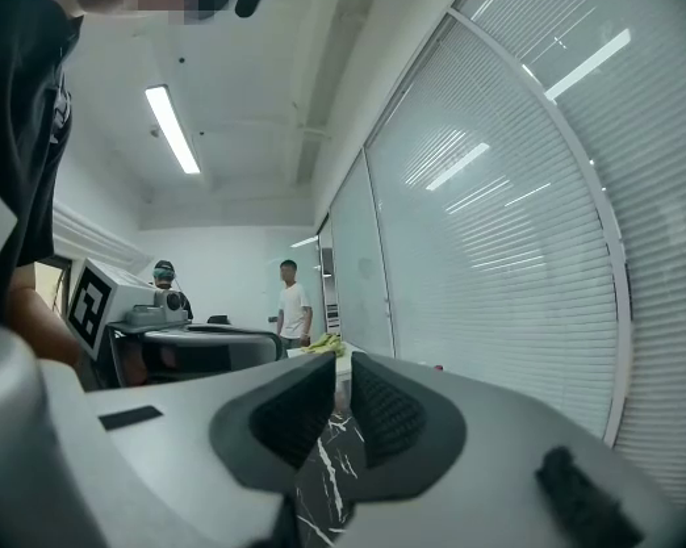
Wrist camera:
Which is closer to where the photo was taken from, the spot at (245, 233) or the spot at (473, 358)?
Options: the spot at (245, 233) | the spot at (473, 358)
the spot at (473, 358)
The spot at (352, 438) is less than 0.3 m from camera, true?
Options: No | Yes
No
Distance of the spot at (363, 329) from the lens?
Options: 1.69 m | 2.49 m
1.69 m
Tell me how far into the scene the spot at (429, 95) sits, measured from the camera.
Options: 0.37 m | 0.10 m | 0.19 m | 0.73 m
0.73 m
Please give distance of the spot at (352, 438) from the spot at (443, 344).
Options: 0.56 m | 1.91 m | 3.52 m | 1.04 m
0.56 m
